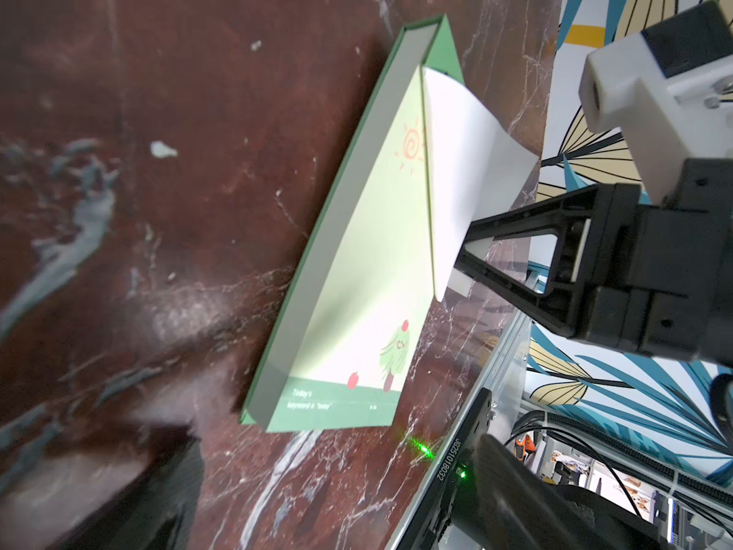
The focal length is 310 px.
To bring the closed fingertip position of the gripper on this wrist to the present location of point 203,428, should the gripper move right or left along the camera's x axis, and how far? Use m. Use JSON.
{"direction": "left", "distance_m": 0.043}

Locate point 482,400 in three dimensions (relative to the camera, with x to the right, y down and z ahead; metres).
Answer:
(0.129, 0.133, 0.365)

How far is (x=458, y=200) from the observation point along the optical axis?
0.481ft

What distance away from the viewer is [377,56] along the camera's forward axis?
119mm

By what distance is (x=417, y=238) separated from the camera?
0.133m

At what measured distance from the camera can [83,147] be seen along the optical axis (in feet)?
0.187

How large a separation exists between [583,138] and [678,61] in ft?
0.920

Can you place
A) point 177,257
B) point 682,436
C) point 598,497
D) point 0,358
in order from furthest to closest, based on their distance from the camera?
point 682,436 → point 598,497 → point 177,257 → point 0,358

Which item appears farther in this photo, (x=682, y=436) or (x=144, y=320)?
(x=682, y=436)

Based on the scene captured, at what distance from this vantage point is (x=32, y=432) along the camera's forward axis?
0.195ft

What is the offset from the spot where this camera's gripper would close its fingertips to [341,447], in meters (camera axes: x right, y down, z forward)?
(-0.004, 0.035, 0.067)

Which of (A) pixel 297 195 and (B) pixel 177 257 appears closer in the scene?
(B) pixel 177 257

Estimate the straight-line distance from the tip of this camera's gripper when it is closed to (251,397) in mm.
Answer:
33

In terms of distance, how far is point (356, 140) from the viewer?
11.0 centimetres

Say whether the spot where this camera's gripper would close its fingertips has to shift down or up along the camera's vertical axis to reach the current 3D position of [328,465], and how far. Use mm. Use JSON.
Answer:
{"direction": "down", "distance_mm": 41}

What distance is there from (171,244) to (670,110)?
202 mm

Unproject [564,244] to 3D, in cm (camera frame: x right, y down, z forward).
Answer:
(9.6, -1.4, 16.2)

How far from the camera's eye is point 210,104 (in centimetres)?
7.5

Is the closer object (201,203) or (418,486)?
(201,203)

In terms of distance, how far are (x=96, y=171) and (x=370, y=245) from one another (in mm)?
80

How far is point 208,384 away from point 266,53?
0.305ft

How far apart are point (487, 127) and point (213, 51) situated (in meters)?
0.119

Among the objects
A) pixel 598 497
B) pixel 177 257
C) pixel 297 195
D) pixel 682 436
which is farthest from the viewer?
pixel 682 436

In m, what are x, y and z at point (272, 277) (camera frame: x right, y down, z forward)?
(-0.032, 0.001, 0.102)

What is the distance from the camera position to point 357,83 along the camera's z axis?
4.49 inches

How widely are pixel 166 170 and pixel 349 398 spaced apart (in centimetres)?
10.0

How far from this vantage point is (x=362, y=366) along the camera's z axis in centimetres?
12.8
